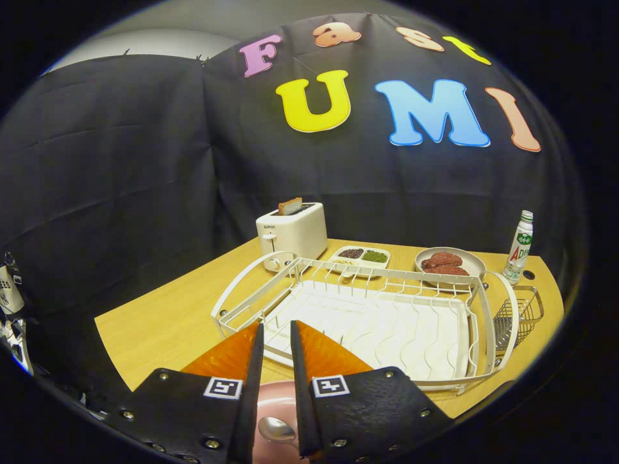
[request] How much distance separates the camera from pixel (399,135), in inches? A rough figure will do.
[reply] 23 inches
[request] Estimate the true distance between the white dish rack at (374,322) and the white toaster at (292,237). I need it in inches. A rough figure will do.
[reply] 11 inches
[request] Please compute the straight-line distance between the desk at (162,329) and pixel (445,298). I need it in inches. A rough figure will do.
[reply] 24 inches
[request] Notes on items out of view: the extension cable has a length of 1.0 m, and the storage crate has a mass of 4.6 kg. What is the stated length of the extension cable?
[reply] The stated length of the extension cable is 1.0 m.
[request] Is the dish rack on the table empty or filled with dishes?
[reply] The dish rack is empty.
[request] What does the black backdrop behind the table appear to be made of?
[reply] The black backdrop appears to be made of fabric.
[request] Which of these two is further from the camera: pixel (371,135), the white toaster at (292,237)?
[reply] Pixel (371,135)
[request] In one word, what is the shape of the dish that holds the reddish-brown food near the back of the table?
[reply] Round
